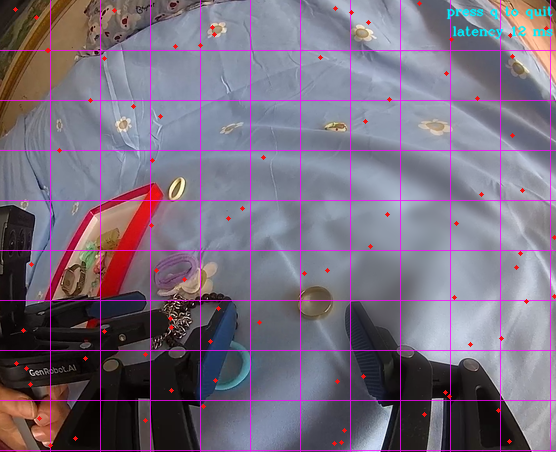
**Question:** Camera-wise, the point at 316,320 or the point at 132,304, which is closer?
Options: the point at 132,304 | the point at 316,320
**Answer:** the point at 316,320

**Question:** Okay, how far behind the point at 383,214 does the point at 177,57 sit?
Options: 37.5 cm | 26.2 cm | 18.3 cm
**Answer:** 26.2 cm

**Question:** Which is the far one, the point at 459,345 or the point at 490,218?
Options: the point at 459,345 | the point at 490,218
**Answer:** the point at 490,218

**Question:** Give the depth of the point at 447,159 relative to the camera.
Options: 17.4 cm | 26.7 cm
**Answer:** 17.4 cm

